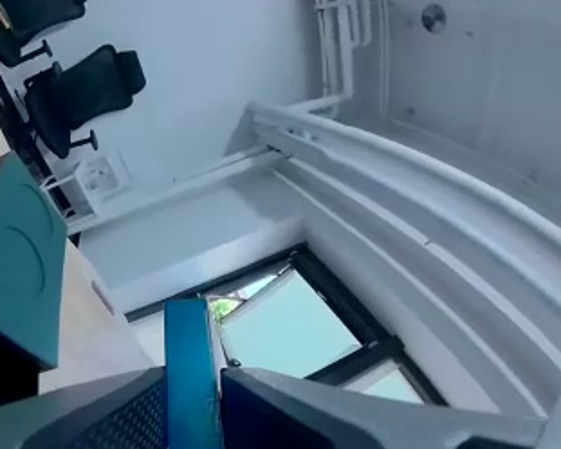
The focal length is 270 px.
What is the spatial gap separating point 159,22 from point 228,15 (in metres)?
0.59

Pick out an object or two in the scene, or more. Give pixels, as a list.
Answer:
- package (197,413)

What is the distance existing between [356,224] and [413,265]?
1.474 ft

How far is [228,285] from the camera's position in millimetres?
1821

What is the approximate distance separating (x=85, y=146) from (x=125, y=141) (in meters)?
0.35

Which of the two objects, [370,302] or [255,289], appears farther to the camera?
[255,289]

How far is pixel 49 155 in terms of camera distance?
170.9cm

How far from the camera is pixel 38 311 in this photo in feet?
0.65

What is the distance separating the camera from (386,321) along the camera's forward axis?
1.49m

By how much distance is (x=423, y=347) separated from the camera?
1.27 metres

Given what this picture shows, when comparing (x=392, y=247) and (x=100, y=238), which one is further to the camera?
(x=100, y=238)

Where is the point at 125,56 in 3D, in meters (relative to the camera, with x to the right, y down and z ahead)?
(-1.059, -1.280, 1.617)

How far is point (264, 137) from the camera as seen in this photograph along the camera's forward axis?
2434 mm

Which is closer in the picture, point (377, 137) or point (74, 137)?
point (377, 137)

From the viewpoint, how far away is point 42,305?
20.9cm

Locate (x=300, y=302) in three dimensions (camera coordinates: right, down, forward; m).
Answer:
(0.150, 0.535, 1.895)

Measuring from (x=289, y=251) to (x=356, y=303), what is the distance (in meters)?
0.59

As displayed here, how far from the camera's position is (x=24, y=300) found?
0.18 metres
